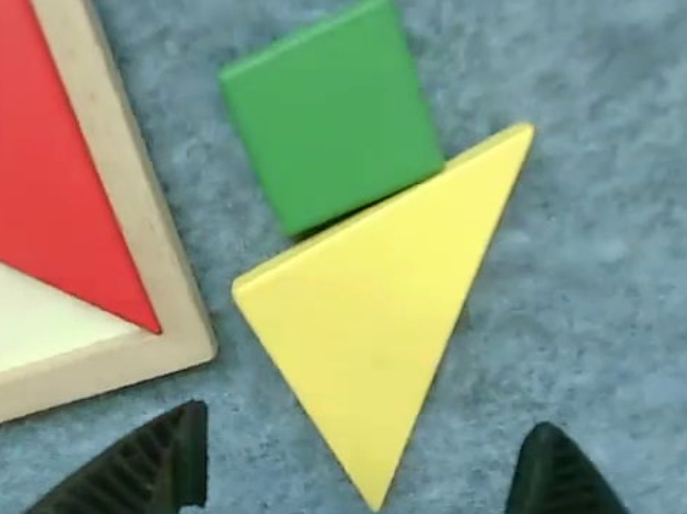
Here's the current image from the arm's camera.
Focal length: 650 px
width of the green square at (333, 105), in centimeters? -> 3.5 cm
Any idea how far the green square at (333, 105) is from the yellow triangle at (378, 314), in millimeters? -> They're about 45 mm apart.
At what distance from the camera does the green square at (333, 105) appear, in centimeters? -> The green square at (333, 105) sits about 12.4 cm away.
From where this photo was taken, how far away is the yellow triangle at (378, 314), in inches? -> 5.5 in from the camera.
